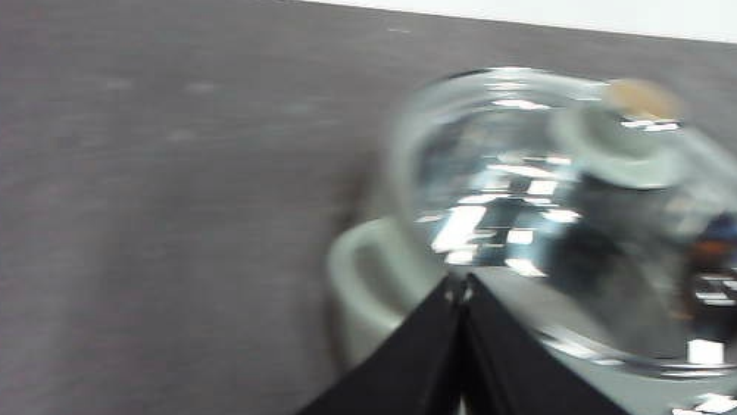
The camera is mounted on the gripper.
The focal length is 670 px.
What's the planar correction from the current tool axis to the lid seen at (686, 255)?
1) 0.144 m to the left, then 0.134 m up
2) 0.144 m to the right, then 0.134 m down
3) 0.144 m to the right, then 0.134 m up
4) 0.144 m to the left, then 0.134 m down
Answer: 2
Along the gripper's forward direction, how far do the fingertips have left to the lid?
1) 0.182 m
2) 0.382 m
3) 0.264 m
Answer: 3
